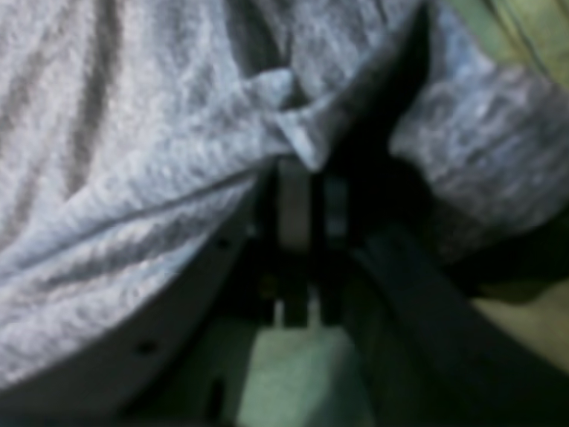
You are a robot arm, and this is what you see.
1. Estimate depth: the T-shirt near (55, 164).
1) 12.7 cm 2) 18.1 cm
2)
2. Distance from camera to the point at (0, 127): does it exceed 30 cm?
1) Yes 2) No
2)
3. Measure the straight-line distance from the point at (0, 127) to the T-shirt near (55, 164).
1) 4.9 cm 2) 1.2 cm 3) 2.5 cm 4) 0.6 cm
1)
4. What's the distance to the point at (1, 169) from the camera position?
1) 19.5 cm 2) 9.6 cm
1)
